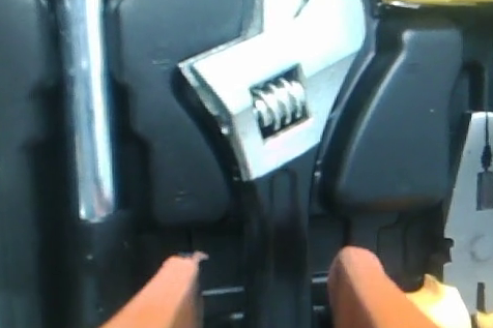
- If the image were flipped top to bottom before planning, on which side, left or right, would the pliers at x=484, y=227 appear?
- right
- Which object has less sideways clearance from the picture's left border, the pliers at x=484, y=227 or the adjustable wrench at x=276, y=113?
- the adjustable wrench
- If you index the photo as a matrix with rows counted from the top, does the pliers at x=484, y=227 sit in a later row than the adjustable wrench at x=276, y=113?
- yes
